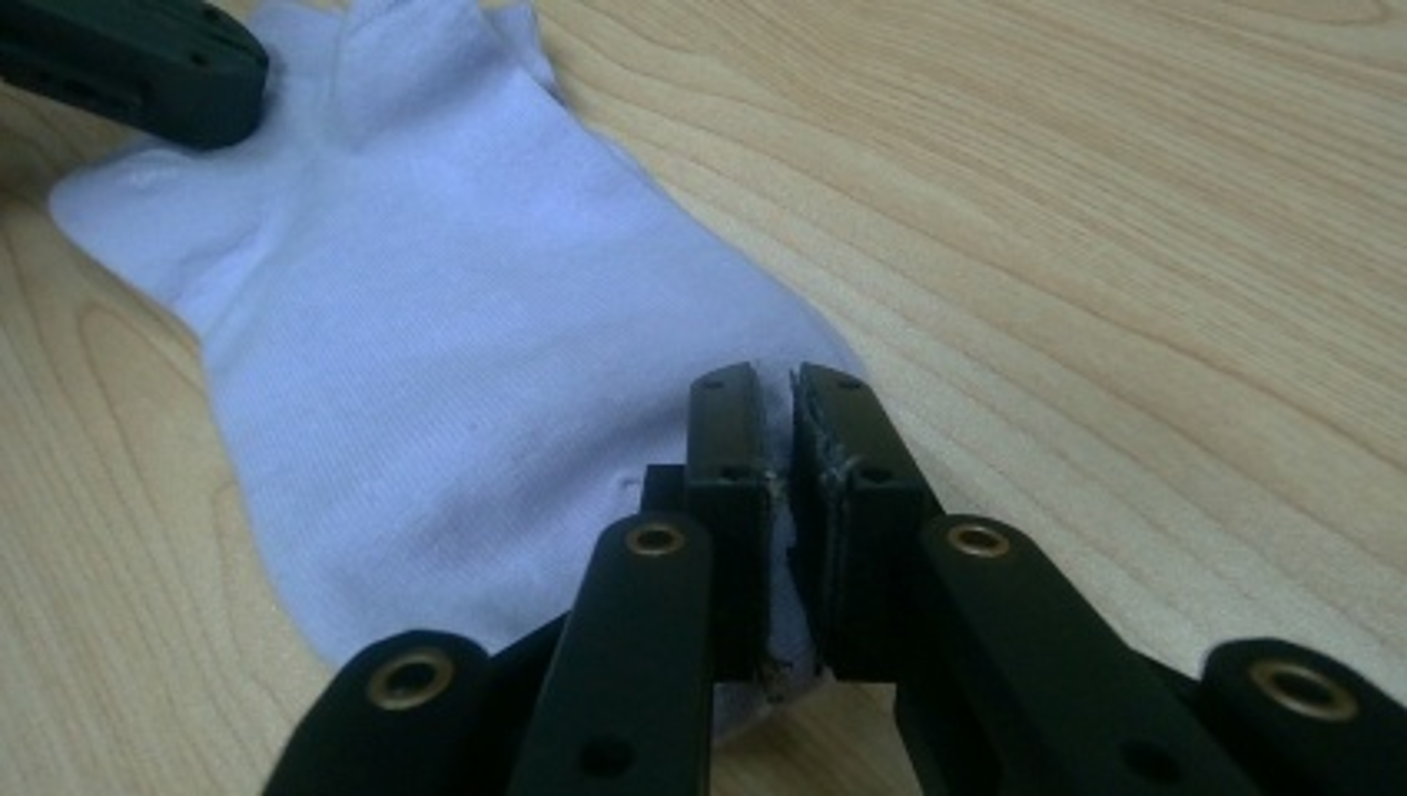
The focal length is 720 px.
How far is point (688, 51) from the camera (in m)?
0.163
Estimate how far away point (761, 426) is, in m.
0.089
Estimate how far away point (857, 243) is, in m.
0.134
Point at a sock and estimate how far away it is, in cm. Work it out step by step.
Location: (462, 306)
Endpoints: (232, 457), (612, 146)
Apparent size = √((612 - 232)² + (457 - 146)²) = 491 px
Real size ≈ 8.4 cm
Depth = focal length · real size / apparent size = 720 · 8.4 / 491 = 12.3 cm
